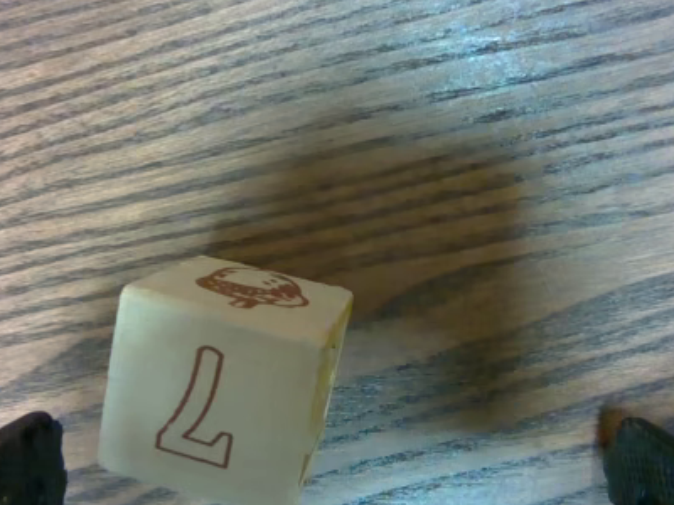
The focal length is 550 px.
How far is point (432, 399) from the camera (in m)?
0.10
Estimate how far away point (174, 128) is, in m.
0.10
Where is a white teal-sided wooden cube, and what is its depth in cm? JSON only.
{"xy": [230, 329], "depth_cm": 7.6}
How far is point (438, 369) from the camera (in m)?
0.10
